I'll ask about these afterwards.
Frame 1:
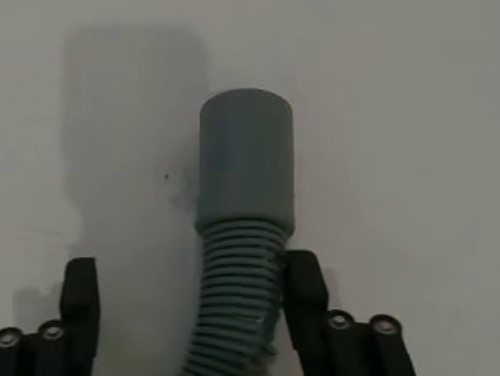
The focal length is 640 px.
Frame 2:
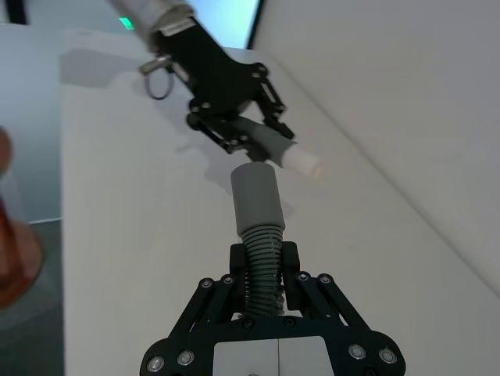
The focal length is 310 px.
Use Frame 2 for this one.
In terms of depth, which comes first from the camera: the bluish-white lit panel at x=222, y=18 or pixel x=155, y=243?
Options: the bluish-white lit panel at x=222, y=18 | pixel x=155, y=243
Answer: pixel x=155, y=243
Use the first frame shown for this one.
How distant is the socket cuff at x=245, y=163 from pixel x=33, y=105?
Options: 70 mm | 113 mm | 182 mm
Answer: 70 mm
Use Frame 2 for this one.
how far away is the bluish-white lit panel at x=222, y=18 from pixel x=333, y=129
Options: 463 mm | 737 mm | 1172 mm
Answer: 463 mm
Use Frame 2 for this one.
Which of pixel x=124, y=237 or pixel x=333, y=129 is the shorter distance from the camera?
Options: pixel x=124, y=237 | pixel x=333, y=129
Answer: pixel x=124, y=237
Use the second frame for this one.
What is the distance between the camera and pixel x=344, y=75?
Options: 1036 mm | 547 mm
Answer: 547 mm
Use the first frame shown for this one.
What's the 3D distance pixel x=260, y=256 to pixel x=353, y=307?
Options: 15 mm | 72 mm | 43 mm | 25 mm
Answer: 43 mm
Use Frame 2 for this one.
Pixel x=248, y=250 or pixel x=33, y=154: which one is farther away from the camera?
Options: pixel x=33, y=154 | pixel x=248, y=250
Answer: pixel x=33, y=154
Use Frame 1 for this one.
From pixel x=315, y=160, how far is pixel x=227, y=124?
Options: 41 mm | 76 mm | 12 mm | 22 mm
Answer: 41 mm
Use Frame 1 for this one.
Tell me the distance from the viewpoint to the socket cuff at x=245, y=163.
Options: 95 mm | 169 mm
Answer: 169 mm
